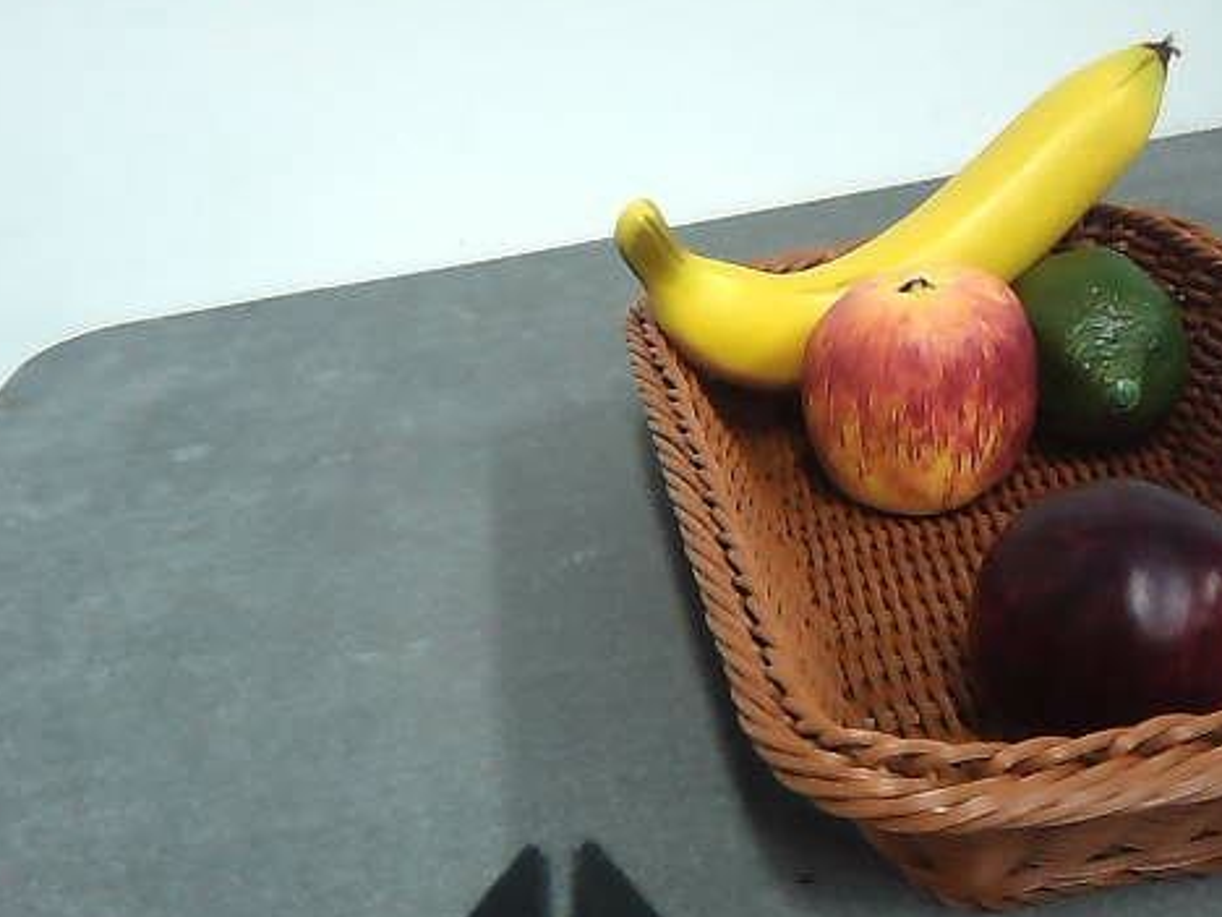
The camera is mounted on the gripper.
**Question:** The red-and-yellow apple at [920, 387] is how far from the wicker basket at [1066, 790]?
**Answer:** 16.5 cm

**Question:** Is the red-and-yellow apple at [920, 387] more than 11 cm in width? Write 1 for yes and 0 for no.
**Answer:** 0

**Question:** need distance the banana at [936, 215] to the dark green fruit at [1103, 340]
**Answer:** 7.9 cm

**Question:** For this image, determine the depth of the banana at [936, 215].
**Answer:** 40.6 cm

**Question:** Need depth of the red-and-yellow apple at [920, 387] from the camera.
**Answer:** 34.0 cm

